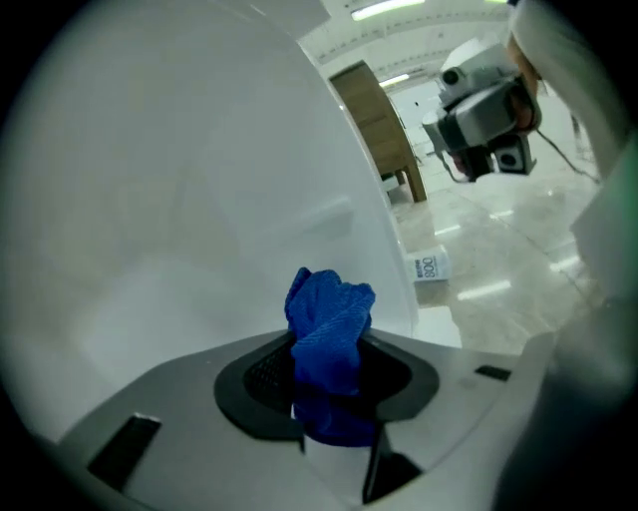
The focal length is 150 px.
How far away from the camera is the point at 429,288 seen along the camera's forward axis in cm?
25.8

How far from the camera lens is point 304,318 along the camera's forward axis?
8.1 centimetres

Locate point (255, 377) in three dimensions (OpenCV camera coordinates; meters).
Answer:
(-0.028, 0.052, 0.050)

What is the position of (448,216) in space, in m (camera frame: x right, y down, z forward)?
(0.454, -0.137, 0.437)

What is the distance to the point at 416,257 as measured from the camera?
0.877 feet

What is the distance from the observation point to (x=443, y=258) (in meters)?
0.237

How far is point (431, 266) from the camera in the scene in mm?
250

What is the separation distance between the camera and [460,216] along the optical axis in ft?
1.309

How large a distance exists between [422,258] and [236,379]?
315 millimetres

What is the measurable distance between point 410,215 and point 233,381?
74.4 cm

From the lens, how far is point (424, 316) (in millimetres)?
167

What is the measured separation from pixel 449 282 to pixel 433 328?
15.1 cm

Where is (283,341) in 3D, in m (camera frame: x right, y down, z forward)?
(-0.020, 0.046, 0.072)

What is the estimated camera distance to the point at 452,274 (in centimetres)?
25.1

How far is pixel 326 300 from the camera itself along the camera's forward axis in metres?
0.084
